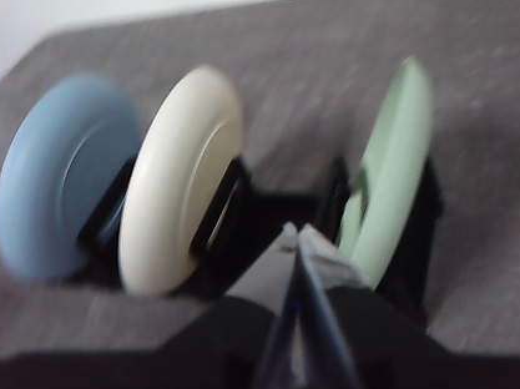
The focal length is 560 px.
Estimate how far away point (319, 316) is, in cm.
9.7
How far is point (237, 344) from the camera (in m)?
0.080
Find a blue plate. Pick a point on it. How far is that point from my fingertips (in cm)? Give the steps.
Where the fingertips would meet: at (298, 243), depth ≈ 13.4 cm
Blue plate: at (59, 175), depth ≈ 45.0 cm
Ahead = object depth - fingertip depth = 45.0 - 13.4 = 31.6 cm
Right of the fingertips ≈ -19.1 cm
Down from the fingertips ≈ 0.6 cm
Distance = sqrt(ahead^2 + right^2 + down^2) = sqrt(31.6^2 + (-19.1)^2 + 0.6^2) = 36.9 cm
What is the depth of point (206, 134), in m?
0.401
